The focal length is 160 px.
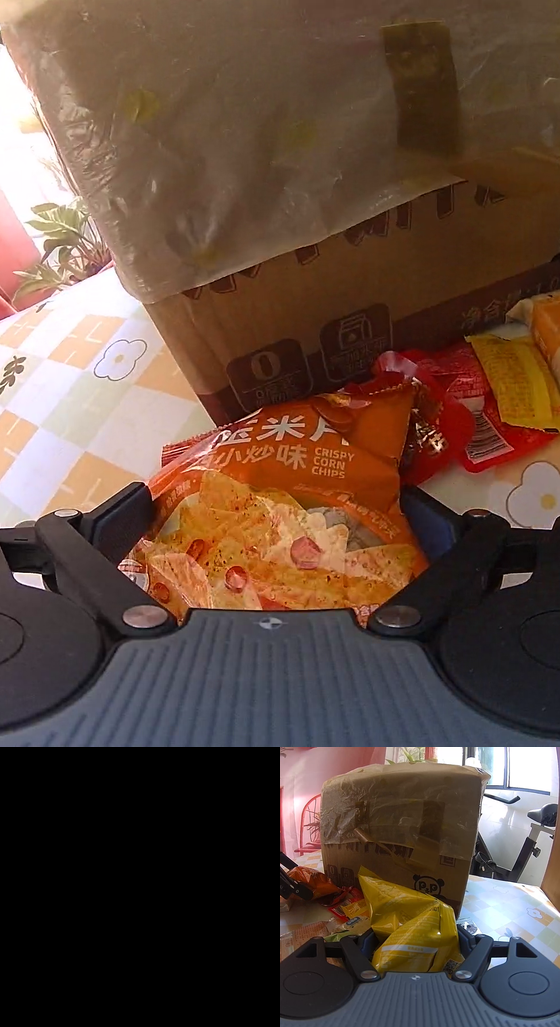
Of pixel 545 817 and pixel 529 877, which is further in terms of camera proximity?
pixel 529 877

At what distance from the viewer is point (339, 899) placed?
250 millimetres

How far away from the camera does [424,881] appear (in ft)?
0.76

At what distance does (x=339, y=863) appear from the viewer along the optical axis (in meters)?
0.28

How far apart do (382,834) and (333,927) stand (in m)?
0.15

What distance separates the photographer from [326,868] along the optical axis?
301 millimetres

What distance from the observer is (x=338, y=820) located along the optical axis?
242mm

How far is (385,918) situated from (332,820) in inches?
9.29

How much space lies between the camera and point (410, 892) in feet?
0.40

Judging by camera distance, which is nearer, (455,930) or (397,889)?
(455,930)

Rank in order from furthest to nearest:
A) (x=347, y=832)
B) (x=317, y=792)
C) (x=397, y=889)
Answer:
(x=317, y=792) → (x=347, y=832) → (x=397, y=889)

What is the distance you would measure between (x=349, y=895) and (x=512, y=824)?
50.11 inches

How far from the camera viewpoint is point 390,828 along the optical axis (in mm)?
216

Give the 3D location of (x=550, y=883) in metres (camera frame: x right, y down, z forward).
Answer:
(0.427, -0.012, 0.397)

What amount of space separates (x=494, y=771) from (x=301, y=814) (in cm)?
173.5

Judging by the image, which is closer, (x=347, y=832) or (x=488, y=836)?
(x=347, y=832)

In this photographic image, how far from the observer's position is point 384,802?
0.662 ft

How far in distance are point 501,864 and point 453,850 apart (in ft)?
3.98

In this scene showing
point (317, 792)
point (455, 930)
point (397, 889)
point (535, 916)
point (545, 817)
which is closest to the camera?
point (455, 930)

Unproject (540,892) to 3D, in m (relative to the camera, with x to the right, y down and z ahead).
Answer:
(0.368, 0.015, 0.391)

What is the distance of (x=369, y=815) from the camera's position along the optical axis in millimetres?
217

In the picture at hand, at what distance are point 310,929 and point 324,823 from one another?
0.724 ft

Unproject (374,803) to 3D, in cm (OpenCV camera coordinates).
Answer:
(-6.5, -12.3, 20.7)
